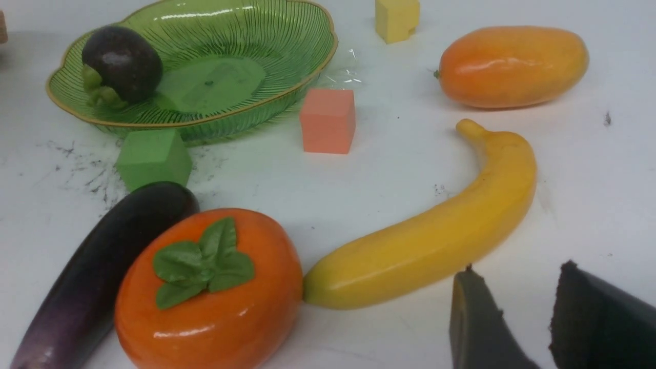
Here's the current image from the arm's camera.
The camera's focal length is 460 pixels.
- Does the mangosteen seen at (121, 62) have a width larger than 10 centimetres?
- nope
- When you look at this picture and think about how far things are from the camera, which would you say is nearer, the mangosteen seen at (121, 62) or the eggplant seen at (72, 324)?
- the eggplant
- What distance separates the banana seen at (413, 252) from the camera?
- 247 millimetres
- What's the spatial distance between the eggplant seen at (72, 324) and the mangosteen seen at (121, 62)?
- 243 millimetres
